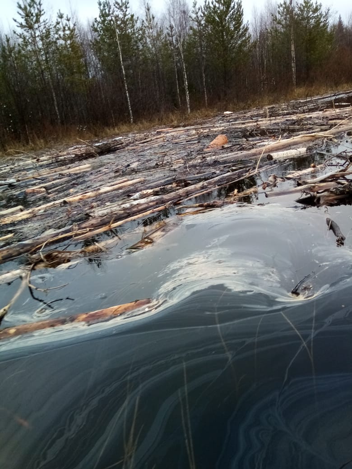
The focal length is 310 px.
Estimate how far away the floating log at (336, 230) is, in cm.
274.8
